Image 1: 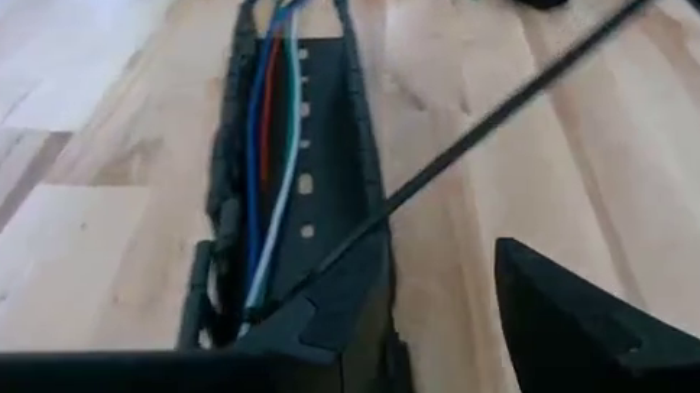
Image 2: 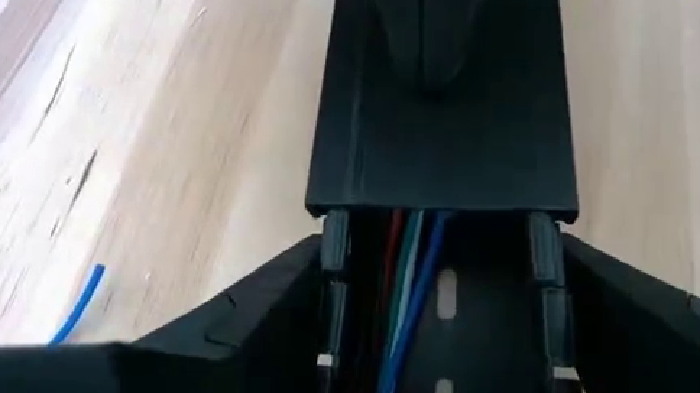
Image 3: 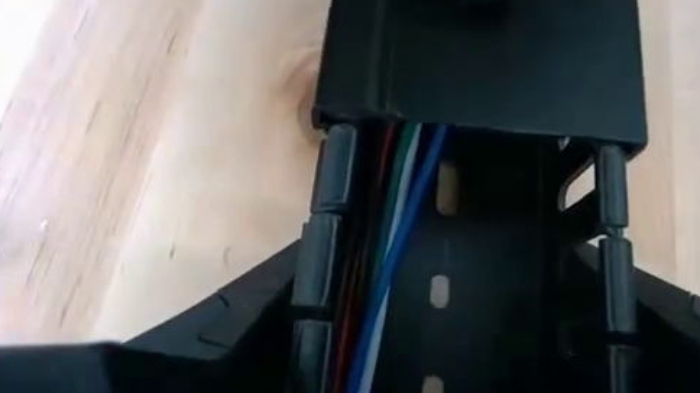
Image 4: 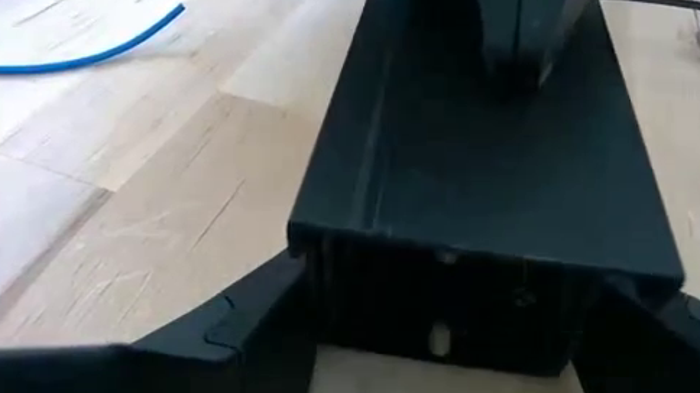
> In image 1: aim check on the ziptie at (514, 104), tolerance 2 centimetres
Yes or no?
No.
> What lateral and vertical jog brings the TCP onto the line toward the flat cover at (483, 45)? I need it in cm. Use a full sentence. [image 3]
The in-plane displacement between the gripper axis and the flat cover at (483, 45) amounts to 0.3 centimetres to the right and 5.0 centimetres up.
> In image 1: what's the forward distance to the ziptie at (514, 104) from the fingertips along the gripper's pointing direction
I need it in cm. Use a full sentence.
Ignoring sideways offset, the ziptie at (514, 104) is ahead of the fingertips along the approach axis by 13.5 centimetres.
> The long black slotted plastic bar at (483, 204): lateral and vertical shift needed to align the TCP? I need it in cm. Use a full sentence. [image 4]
Getting the TCP in line with the long black slotted plastic bar at (483, 204) takes 0.4 centimetres to the right and 2.4 centimetres up.
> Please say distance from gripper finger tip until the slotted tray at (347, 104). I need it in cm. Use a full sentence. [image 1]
Measured at the fingertips, my distance to the slotted tray at (347, 104) is 12.5 centimetres.
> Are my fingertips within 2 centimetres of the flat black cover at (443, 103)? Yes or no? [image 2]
No.
